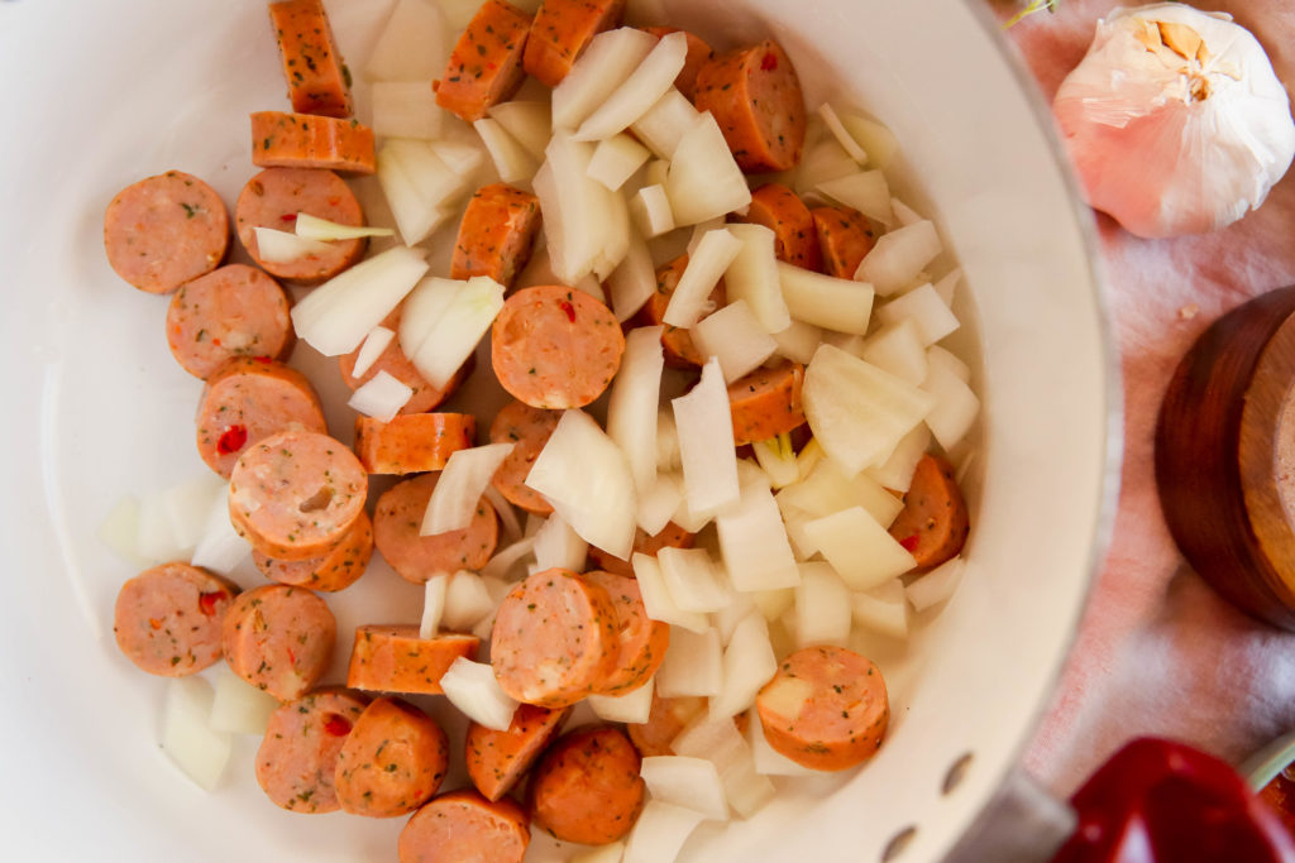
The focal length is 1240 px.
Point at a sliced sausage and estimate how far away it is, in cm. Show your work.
Location: (297, 494)
Opposite edges: (229, 514), (368, 475)
Size in pixels = √((368 − 229)² + (514 − 475)²) = 144 px
Physical size ≈ 2.8 cm
Distance = focal length × physical size / size in pixels = 1240 × 2.8 / 144 = 24.1 cm
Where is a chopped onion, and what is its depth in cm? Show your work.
Location: (707, 442)
Opposite edges: (706, 364), (710, 509)
Size in pixels = √((710 − 706)² + (509 − 364)²) = 145 px
Physical size ≈ 2.8 cm
Distance = focal length × physical size / size in pixels = 1240 × 2.8 / 145 = 23.9 cm
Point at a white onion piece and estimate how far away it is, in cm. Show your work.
Location: (638, 403)
Opposite edges: (639, 492), (641, 327)
Size in pixels = √((641 − 639)² + (492 − 327)²) = 165 px
Physical size ≈ 3.3 cm
Distance = focal length × physical size / size in pixels = 1240 × 3.3 / 165 = 24.8 cm
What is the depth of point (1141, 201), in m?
0.263
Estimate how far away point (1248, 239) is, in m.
0.281
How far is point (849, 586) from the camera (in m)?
0.247
